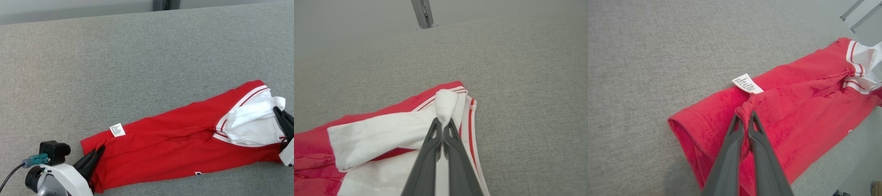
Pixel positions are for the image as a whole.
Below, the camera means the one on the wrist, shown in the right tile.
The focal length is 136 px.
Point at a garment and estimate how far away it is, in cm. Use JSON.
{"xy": [801, 89], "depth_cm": 17.8}
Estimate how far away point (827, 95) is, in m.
0.211
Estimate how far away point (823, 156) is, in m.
0.186
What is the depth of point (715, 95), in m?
0.131
